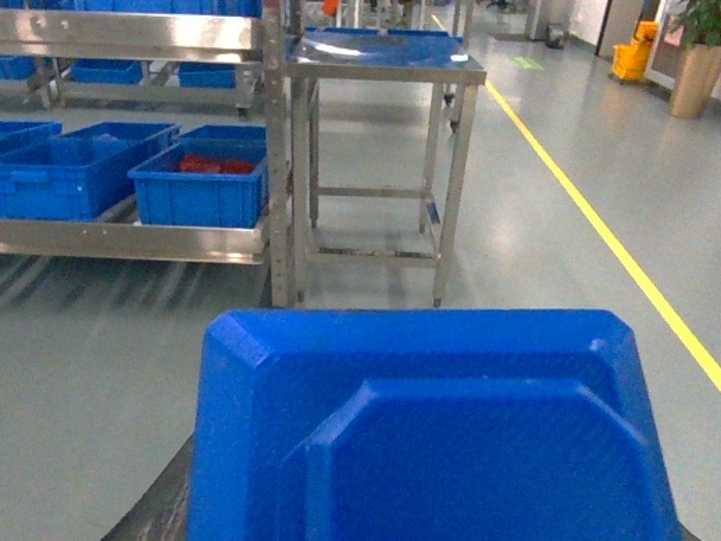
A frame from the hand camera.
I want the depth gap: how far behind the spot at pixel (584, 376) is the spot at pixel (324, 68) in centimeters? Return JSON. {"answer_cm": 145.3}
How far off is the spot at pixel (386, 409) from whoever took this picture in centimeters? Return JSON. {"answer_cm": 5.9}
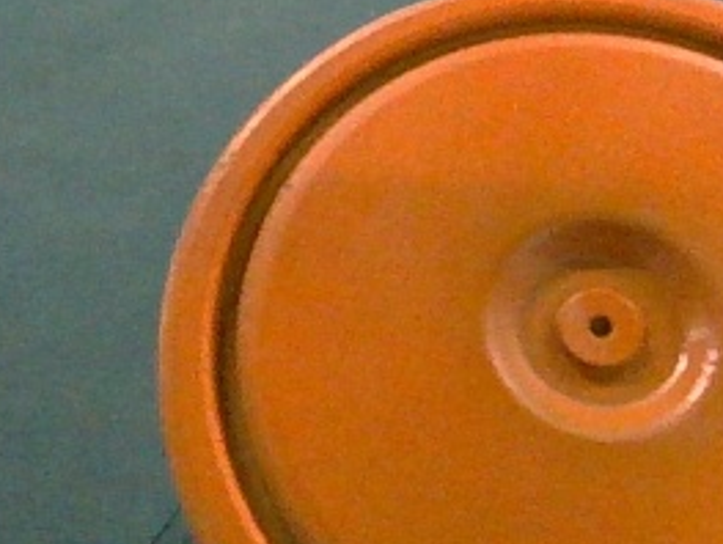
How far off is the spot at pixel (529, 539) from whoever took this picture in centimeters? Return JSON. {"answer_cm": 6.5}
